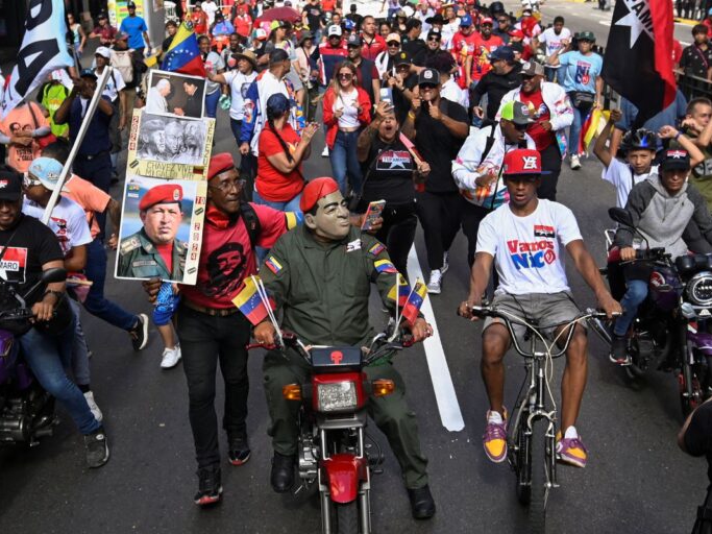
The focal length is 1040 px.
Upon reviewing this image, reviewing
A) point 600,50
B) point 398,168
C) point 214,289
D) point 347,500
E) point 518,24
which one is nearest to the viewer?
point 347,500

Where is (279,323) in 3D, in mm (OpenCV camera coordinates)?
(-417, 311, 5697)

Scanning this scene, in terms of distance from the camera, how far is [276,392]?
529 centimetres

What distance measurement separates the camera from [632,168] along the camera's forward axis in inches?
309

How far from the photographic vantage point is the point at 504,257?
6071 mm

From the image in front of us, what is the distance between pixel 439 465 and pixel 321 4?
29.6 m

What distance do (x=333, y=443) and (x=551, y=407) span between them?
1189mm

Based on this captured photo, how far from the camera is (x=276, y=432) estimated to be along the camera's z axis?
17.7 ft

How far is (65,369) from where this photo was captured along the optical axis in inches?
255

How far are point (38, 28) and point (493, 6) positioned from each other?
18283 mm

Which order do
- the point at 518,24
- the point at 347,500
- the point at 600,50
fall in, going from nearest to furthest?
the point at 347,500, the point at 600,50, the point at 518,24

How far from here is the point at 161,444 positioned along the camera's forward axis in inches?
257

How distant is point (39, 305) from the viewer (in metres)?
5.56

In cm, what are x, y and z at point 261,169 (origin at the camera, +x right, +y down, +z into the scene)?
(-80, -82, 871)

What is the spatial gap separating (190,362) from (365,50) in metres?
12.3

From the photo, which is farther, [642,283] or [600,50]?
[600,50]

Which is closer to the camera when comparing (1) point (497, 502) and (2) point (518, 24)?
(1) point (497, 502)

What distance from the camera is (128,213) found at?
18.4 feet

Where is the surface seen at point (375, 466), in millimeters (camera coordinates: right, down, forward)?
(101, 1030, 5396)

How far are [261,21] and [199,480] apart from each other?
18363 millimetres

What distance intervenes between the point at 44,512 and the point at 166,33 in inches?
955

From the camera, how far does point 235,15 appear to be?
30.8 metres

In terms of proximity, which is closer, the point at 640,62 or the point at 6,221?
the point at 6,221
